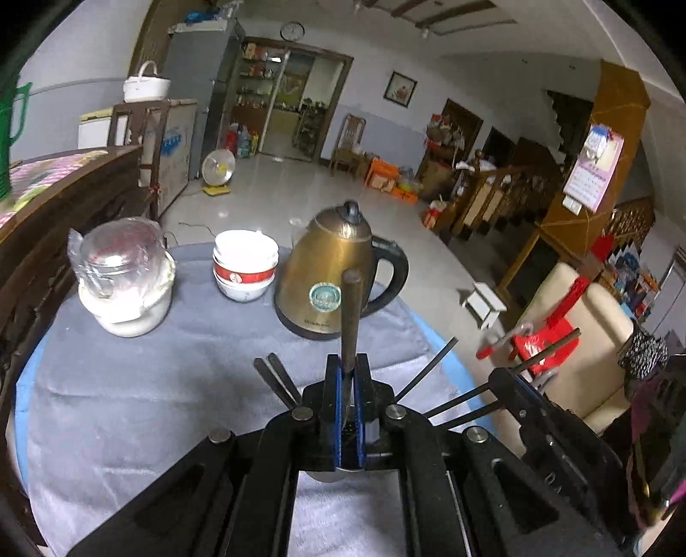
Query: Which object lies further away from the lens, the kettle stand stacked white bowls at <243, 265> or the surface at <271, 193>?
(A) the kettle stand stacked white bowls at <243, 265>
(B) the surface at <271, 193>
Result: B
Query: From where this photo was taken, how far away is the grey cloth at <129, 385>?
(A) 26.9 centimeters
(B) 17.6 centimeters
Result: A
Query: From the camera's point of view, is the brass kettle at <330, 274> more than 19 centimeters away?
(A) Yes
(B) No
Result: A
Query: how far is it the kettle stand stacked white bowls at <243, 265> to the brass kettle at <330, 274>
(A) 14.2 centimeters
(B) 29.8 centimeters
Result: A
Query: Report the depth value at the plastic-covered jar at <120, 274>.
(A) 43.3 centimeters
(B) 25.8 centimeters
Result: B
Query: I need to know which is nearer the camera, the surface at <270, 286> or the surface at <239, 139>.
(A) the surface at <239, 139>
(B) the surface at <270, 286>
Result: B
Query: What's farther from the viewpoint: the surface at <528, 286> or the surface at <327, 115>?
(A) the surface at <528, 286>
(B) the surface at <327, 115>
Result: B
